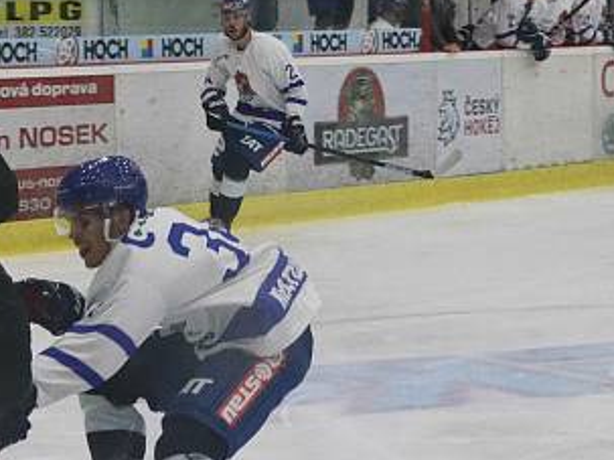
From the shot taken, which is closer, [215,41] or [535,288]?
[535,288]

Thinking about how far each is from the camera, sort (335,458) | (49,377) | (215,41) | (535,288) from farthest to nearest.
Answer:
(215,41)
(535,288)
(335,458)
(49,377)

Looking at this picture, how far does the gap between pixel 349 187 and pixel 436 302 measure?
437cm

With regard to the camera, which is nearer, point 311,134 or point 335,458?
point 335,458

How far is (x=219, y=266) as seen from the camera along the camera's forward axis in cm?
442

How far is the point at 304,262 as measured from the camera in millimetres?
11379

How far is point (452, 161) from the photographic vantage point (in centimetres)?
1480

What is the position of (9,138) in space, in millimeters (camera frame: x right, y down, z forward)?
(-1679, -518, 11766)

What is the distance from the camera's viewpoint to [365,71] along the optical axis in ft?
46.3

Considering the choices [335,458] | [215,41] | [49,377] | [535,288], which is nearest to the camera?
[49,377]

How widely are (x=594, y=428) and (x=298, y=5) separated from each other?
9961 mm

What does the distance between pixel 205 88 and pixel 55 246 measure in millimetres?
1250

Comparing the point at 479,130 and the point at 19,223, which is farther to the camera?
the point at 479,130

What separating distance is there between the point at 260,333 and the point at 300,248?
7.51m

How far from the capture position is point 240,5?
11.9 meters

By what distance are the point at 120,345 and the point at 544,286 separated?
626cm

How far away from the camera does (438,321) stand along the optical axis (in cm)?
908

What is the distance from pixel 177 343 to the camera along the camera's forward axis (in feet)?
14.9

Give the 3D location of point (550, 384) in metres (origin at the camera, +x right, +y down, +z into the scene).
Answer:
(0.85, 0.54, 7.46)

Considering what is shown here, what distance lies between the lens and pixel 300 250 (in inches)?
469

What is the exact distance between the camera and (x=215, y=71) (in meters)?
12.1

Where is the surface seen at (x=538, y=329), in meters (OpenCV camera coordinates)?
(0.96, 0.42, 8.86)

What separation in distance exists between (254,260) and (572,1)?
41.5 ft
